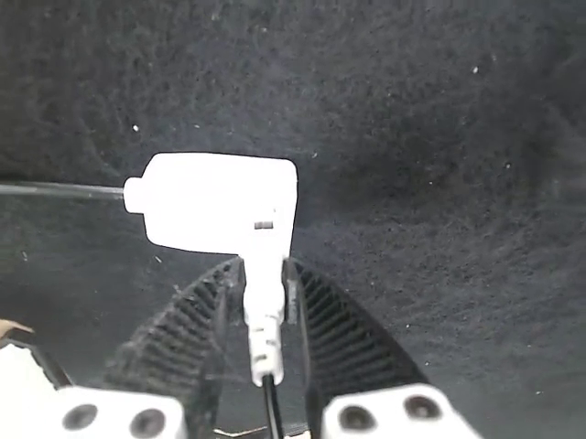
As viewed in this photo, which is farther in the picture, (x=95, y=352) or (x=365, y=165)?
(x=95, y=352)

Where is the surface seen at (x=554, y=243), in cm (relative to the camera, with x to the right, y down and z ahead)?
(9.9, 1.2, 15.5)

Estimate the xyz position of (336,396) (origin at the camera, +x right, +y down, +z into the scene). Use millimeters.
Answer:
(9, 35, 80)

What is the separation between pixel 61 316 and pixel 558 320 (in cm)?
22.2

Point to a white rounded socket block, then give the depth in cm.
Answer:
(214, 201), 13.1 cm

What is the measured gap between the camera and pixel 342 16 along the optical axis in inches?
4.16

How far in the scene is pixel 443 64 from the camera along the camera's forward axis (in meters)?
0.11

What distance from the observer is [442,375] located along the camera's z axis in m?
0.21

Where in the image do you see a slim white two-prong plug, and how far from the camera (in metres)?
[263,316], 0.120 metres

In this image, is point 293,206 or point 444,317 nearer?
point 293,206

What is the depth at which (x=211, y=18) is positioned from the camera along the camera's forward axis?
0.11 m

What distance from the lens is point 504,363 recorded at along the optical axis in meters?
0.20

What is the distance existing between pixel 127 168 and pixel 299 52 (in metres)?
0.07

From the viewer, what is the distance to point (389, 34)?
0.11 meters

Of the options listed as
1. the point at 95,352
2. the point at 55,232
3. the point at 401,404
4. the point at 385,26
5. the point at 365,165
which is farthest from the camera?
the point at 95,352

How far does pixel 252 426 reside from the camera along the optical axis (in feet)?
0.84

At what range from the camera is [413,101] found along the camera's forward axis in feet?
0.39

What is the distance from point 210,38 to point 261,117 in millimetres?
26

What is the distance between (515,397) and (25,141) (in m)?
0.26
